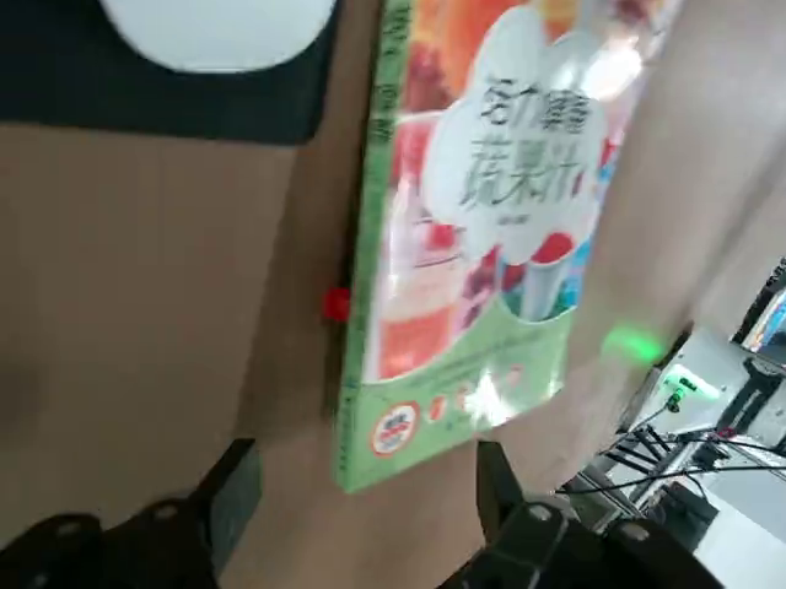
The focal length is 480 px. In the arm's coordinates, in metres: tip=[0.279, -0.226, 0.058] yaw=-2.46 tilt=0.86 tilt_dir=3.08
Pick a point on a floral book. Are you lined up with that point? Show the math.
Floral book: pixel (504, 98)
Where the gripper would land if it went straight down: (271, 348)
Error right in the image ≈ 0.111 m
Error up in the image ≈ 0.083 m
Image right, in the arm's axes = (cos(yaw), sin(yaw)) = (cos(-2.46), sin(-2.46)) = (-0.777, -0.630)
Image up, in the arm's axes = (-sin(yaw), cos(yaw)) = (0.630, -0.777)
Move = error right × image right + error up × image up = 0.111 × (-0.777, -0.630) + 0.083 × (0.630, -0.777) = (-0.034, -0.134) m
New position = tip + move = (0.279, -0.226) + (-0.034, -0.134) = (0.245, -0.360) m
Length of the move = √((-0.034)² + (-0.134)²) = 0.138 m
Lined up (within 0.02 m)? 0.138 ≥ 0.02, so no
